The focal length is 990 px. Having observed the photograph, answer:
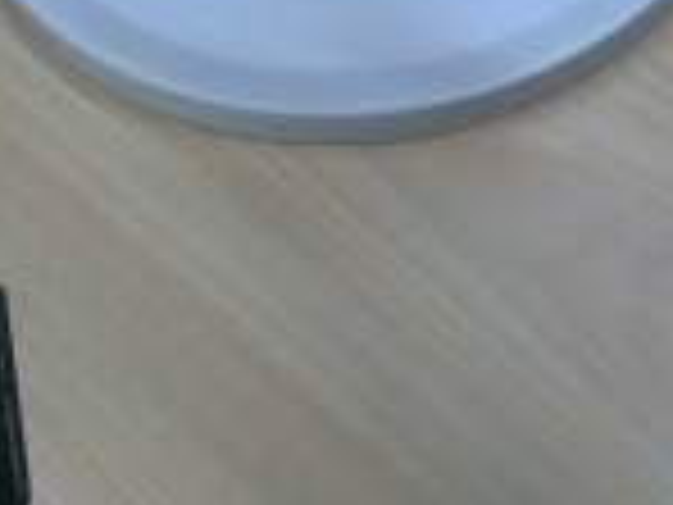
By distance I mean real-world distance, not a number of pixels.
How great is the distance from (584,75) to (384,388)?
8.6cm

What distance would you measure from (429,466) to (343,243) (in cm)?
5.2

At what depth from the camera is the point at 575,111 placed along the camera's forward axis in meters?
0.224

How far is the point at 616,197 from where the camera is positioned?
0.705 ft

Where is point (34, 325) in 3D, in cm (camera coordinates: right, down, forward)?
(-6.4, 1.6, 21.7)

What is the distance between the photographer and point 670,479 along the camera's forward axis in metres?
0.191

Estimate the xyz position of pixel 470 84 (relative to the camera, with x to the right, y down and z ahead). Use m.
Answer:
(0.030, -0.037, 0.218)

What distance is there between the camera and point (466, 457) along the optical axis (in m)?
0.197

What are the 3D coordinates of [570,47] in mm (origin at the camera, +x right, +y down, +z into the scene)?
(53, -46, 218)

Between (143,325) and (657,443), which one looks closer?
(657,443)

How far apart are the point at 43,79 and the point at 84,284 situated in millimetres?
55

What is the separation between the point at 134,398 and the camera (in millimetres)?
209

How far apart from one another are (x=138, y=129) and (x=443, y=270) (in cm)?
7.9

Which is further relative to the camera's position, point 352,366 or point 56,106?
point 56,106

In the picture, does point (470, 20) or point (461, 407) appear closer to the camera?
point (461, 407)

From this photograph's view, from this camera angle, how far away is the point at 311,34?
0.747 feet

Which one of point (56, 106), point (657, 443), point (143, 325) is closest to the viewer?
point (657, 443)

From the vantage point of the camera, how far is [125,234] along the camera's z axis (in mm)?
224

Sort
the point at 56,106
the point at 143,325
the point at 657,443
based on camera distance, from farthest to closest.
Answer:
the point at 56,106 → the point at 143,325 → the point at 657,443

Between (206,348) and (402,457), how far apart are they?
47mm

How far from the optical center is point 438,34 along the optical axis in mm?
224

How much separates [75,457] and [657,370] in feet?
0.395

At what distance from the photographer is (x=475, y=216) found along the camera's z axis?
0.217m
